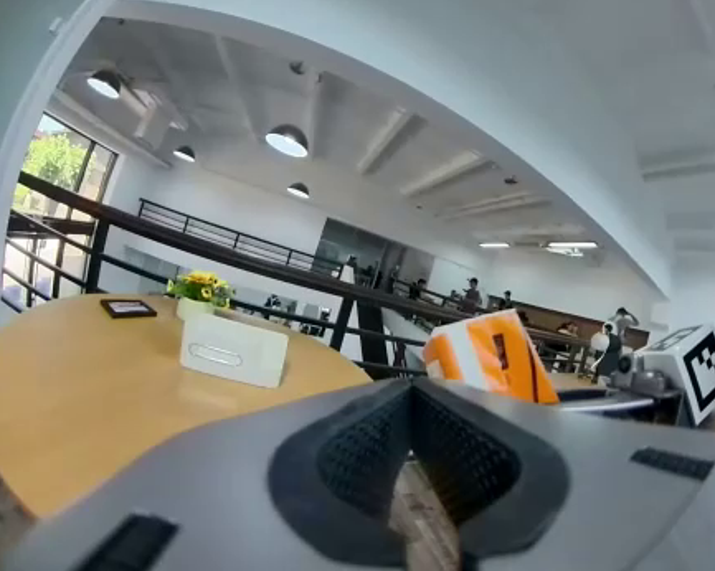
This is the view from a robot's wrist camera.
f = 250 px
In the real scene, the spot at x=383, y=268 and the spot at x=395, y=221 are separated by 1.25 m, point to point.
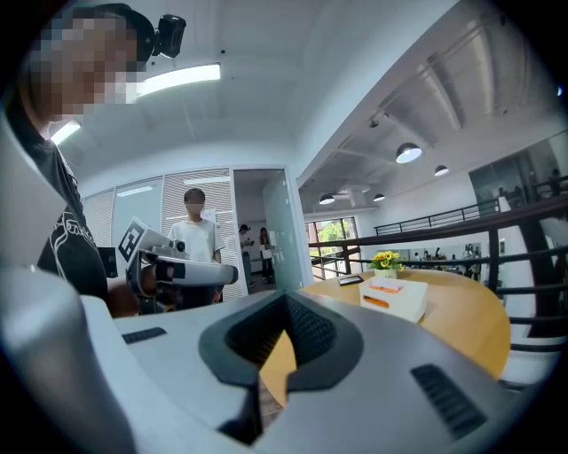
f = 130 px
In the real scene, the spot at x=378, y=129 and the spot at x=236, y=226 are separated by 3.90 m, point to point.
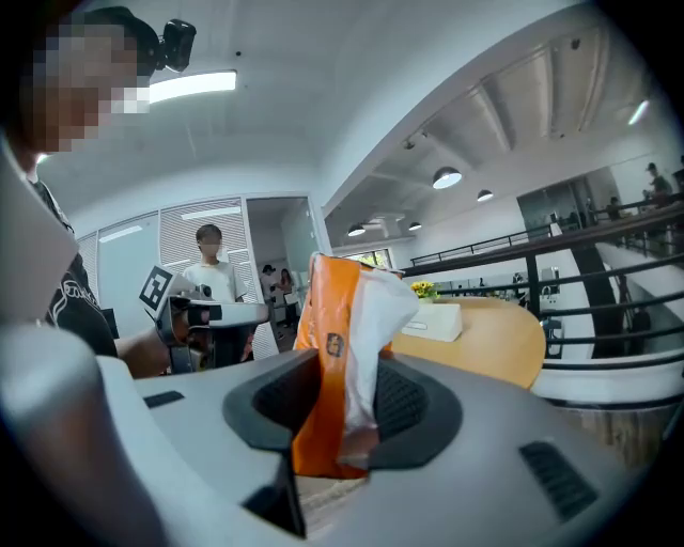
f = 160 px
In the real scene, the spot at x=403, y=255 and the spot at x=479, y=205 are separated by 3.46 m, point to point.
